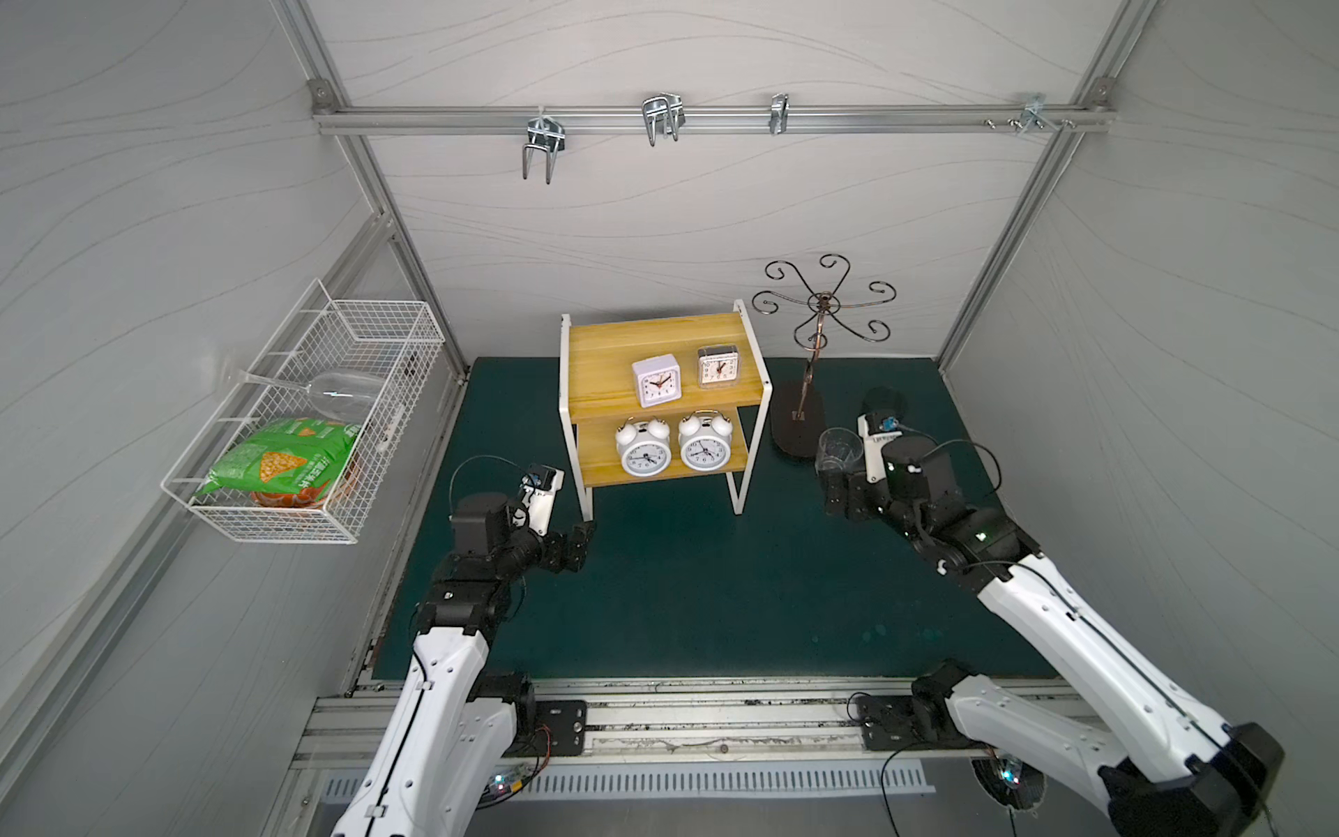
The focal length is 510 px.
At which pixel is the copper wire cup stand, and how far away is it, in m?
(798, 406), 1.092 m
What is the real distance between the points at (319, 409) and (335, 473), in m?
0.136
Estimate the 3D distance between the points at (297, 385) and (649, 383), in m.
0.444
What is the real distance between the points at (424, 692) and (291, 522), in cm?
25.4
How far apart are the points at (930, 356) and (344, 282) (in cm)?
124.7
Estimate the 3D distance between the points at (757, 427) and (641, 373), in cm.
20.9
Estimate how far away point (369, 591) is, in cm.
92.3
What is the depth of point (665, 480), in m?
0.835
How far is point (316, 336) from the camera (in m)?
0.734
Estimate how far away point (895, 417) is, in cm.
65.2
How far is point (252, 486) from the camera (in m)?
0.535
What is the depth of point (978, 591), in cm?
51.5
